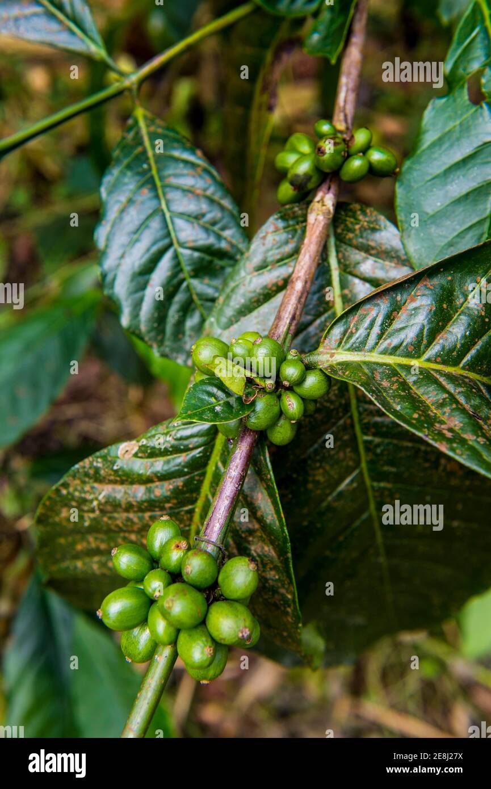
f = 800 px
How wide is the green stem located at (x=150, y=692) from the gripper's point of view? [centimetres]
0.6 cm

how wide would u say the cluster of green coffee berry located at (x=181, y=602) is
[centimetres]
4.2 cm

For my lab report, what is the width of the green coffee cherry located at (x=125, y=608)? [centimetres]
1.1 cm

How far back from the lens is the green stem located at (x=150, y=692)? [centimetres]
19.9 cm

